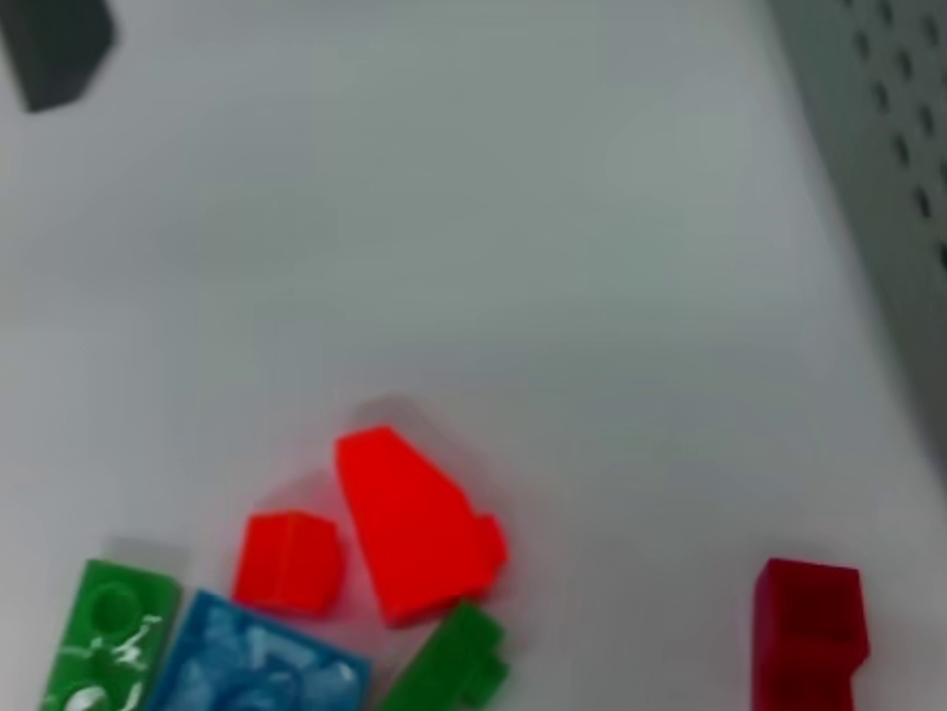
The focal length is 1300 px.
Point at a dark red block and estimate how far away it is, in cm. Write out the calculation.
Location: (810, 675)
Edge pixels: (752, 679), (851, 679)
Size in the image = 851 − 752 = 99 px
Actual size ≈ 1.6 cm
Distance from the camera = focal length × actual size / size in the image = 1300 × 1.6 / 99 = 21.0 cm
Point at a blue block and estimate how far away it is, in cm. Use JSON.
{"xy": [241, 707], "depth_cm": 21.6}
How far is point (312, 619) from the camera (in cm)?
22.7
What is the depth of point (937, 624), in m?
0.230
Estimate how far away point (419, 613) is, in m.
0.223
